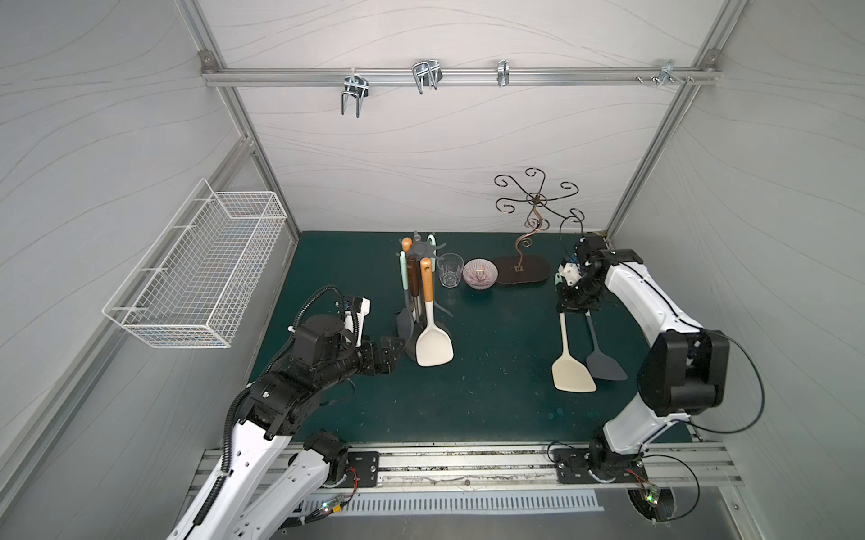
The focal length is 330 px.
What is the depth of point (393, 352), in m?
0.60
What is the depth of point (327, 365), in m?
0.53
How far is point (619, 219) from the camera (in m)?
1.19
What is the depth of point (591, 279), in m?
0.69
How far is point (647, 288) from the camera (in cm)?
56.2
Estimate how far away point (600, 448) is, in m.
0.67
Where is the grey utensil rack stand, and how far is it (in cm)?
(421, 249), 64.8 cm
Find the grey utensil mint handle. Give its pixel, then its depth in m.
(405, 316), 0.885 m
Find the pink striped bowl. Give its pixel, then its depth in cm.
(480, 273), 110.1 cm
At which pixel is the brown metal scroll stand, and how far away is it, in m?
(519, 268), 1.111 m
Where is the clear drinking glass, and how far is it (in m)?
(449, 264), 1.085 m
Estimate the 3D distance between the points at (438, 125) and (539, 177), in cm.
32.7
